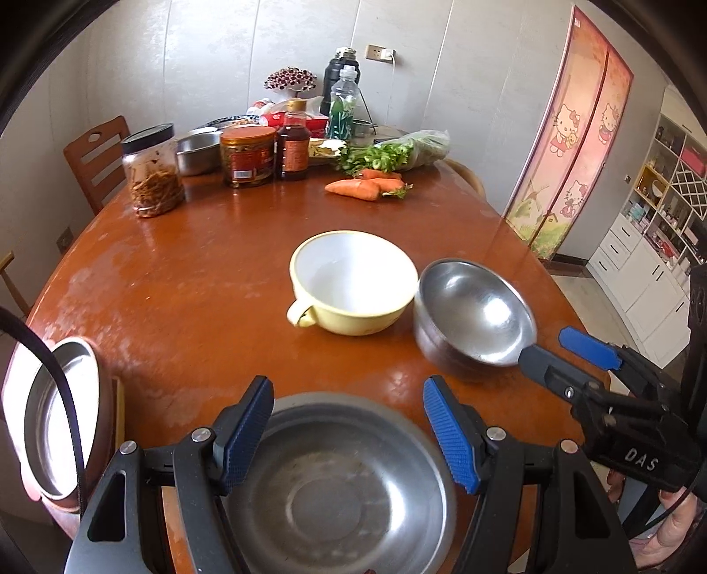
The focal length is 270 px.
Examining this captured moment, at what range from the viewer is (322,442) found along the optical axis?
0.17m

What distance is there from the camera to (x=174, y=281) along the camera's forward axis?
0.25 metres

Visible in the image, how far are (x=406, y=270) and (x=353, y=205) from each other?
208 millimetres

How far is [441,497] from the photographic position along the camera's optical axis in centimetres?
12.4

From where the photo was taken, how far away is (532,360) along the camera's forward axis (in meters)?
0.12

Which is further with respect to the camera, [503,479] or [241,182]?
[241,182]

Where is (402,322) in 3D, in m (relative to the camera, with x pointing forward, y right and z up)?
(0.262, 0.051, -0.013)

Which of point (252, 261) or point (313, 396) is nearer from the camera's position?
point (313, 396)

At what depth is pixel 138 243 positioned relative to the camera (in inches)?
11.29

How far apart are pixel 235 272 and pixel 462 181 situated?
1.986 ft

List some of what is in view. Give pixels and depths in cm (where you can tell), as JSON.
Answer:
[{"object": "wide shallow steel basin", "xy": [340, 490], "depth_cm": 15.2}, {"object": "wooden chair", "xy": [95, 155]}, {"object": "handle", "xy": [298, 312], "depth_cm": 20.6}, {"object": "brown dish", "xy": [58, 415]}, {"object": "sauce bottle", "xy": [293, 146], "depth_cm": 38.9}, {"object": "red-labelled jar", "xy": [248, 155], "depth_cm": 36.6}]

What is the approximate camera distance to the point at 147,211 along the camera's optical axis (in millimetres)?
319

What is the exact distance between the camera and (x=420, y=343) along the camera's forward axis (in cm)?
21.1

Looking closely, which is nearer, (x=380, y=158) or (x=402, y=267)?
(x=402, y=267)

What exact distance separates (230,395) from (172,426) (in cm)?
5.6

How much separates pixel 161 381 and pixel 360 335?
178mm

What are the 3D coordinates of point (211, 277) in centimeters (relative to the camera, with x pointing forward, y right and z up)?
(26.4, -15.0, 3.3)

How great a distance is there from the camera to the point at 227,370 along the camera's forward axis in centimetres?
20.1
